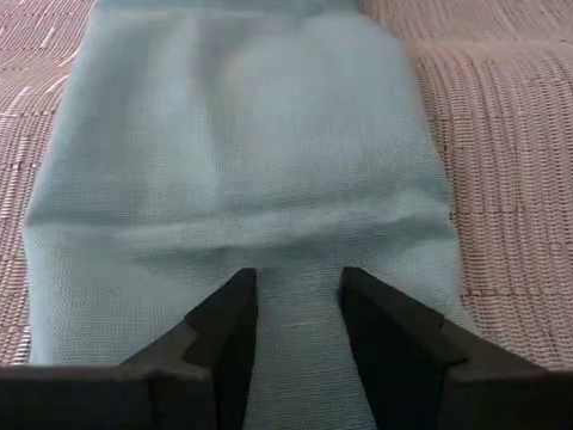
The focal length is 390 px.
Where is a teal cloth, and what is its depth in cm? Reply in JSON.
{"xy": [242, 157], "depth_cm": 12.8}
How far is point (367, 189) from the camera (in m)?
0.120
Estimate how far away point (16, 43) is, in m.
0.189
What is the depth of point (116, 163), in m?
0.130
